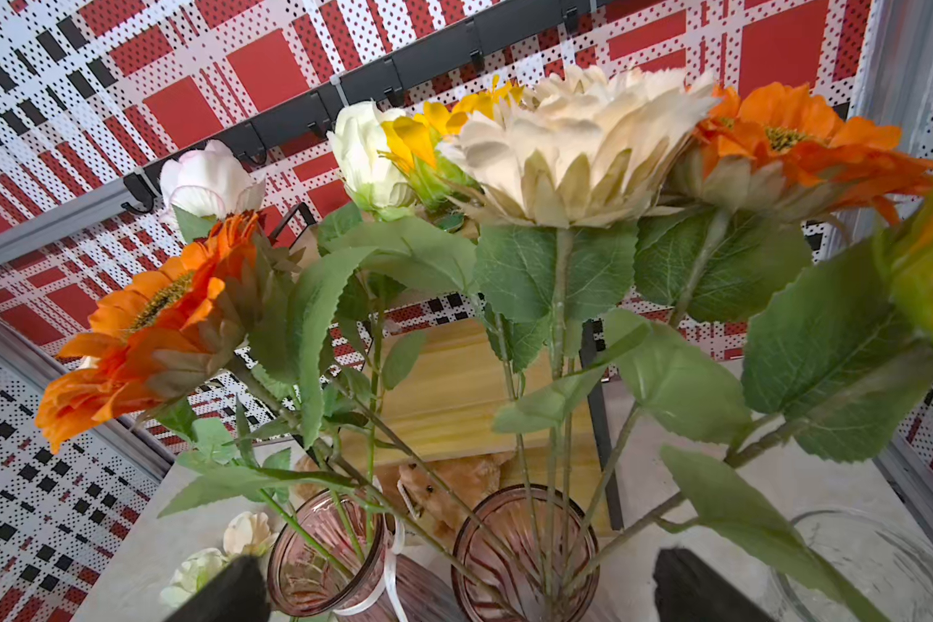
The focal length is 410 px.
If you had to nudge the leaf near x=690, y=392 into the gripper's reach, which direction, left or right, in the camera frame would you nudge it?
left
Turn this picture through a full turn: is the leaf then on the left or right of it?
right
